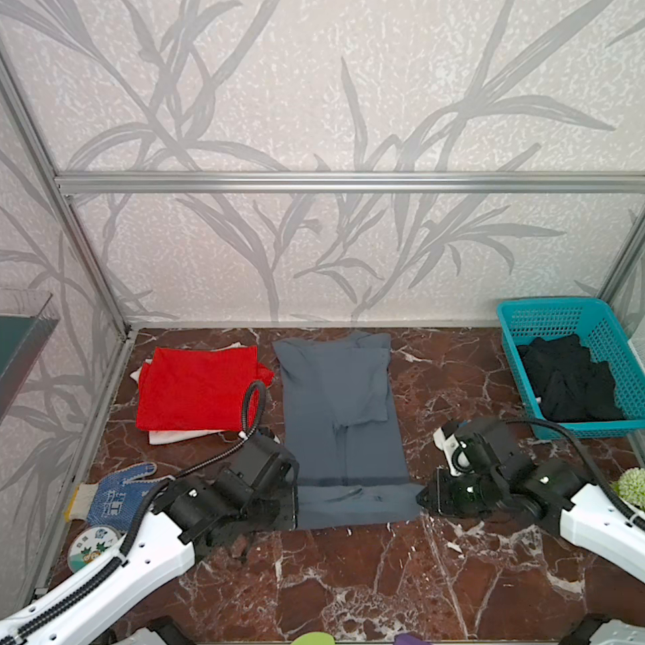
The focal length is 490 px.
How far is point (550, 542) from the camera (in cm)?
89.2
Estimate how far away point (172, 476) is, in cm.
57.7
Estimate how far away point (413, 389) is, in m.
1.12
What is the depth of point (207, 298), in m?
1.23
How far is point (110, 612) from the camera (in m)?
0.46
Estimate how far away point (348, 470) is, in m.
0.98
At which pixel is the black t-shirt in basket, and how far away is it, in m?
(564, 377), 1.067 m
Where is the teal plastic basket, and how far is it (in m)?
(605, 336), 1.115 m
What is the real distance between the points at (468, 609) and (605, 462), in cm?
43.2
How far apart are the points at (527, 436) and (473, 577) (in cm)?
33.1
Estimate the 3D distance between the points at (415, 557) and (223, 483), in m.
0.44
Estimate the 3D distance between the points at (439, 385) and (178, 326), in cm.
66.6
